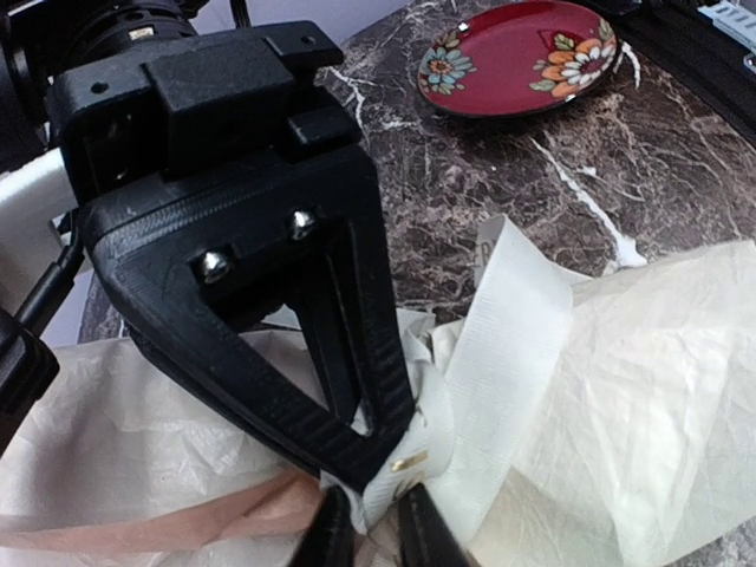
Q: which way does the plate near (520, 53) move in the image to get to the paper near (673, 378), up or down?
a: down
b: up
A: a
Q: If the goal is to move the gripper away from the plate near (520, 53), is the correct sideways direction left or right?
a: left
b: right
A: a
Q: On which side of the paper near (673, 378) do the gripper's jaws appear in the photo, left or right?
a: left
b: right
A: a
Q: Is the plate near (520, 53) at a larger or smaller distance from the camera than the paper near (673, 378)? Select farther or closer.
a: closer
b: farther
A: b
